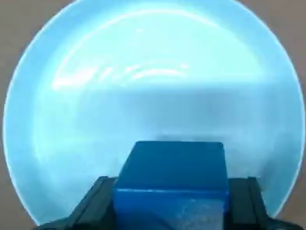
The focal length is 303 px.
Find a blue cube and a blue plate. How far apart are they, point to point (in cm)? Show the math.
Blue cube: at (169, 192), depth ≈ 11.7 cm
Blue plate: at (154, 60), depth ≈ 20.2 cm
Offset in the image plane ≈ 6.3 cm
Depth offset = 20.2 − 11.7 = 8.5 cm
Distance = √(offset in the image plane² + depth offset²) = √(6.3² + 8.5²) = 10.6 cm
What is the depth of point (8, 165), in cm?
17.7
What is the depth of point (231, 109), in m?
0.21
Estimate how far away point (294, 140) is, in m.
0.21
